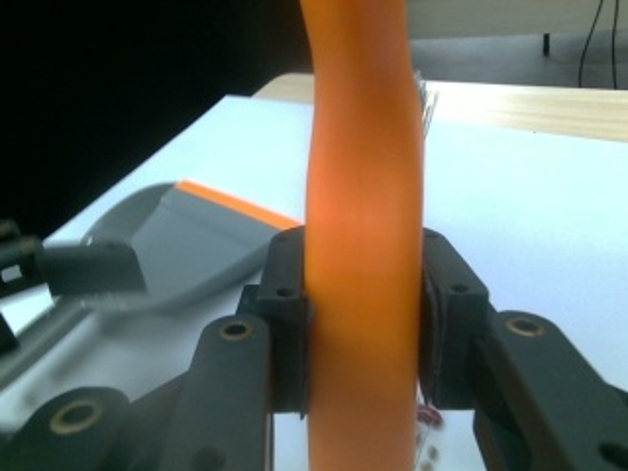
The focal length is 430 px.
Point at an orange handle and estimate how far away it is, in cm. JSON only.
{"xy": [362, 244], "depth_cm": 7.9}
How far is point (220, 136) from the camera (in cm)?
49.7
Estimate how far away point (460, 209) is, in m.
0.302
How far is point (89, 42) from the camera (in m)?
0.769
